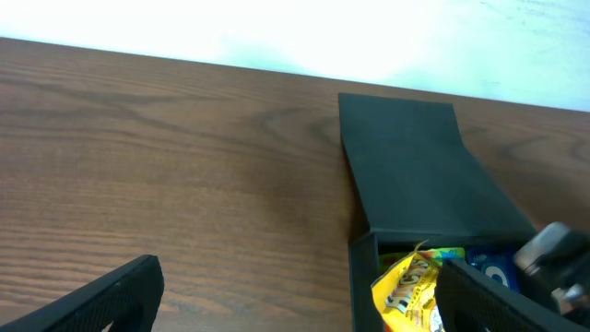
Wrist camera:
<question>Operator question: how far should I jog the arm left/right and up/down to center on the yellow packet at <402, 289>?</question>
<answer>right 4.0in and down 6.3in</answer>
